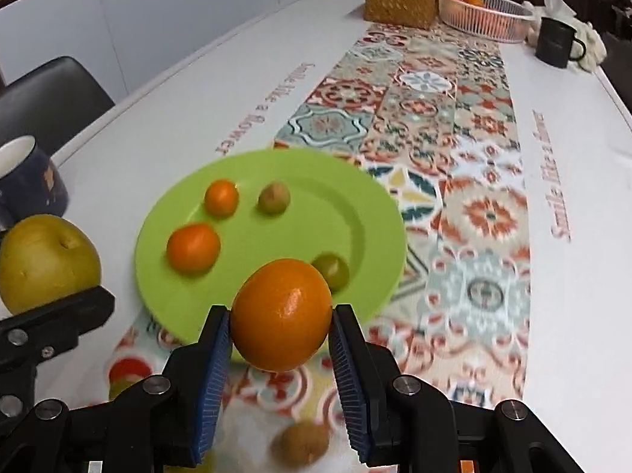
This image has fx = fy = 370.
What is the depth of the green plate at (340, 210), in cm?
30.0
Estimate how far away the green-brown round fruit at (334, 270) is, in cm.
25.6
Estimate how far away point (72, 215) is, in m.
0.362
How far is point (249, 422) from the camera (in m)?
0.208
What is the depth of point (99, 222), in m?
0.351
